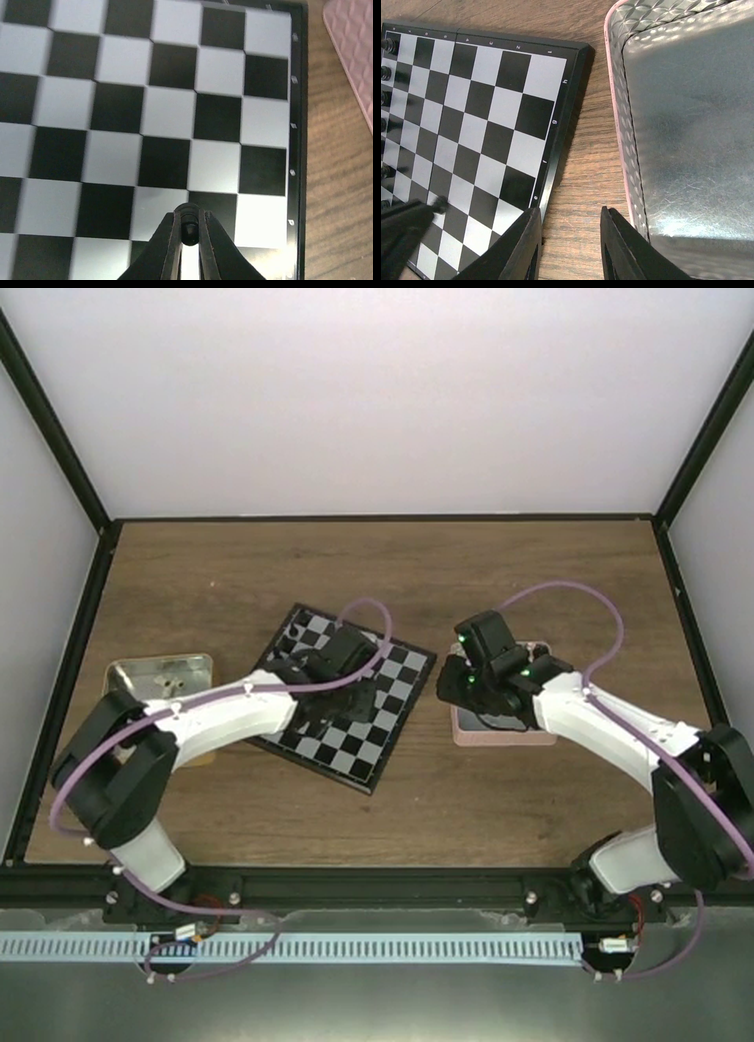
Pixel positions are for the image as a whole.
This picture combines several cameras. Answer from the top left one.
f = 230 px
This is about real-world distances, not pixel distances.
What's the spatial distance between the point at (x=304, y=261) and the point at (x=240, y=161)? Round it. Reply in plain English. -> Roughly 3 inches.
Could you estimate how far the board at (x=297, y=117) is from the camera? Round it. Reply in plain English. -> Somewhere near 6 inches.
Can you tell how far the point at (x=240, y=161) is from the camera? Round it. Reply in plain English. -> Maybe 6 inches.
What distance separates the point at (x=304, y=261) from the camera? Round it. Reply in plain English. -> 6 inches.
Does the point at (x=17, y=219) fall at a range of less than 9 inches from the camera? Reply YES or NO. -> YES
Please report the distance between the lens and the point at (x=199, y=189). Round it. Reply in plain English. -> I'd say 6 inches.
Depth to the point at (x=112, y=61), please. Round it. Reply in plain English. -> Looks like 6 inches.
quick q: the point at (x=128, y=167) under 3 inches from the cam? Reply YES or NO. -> NO
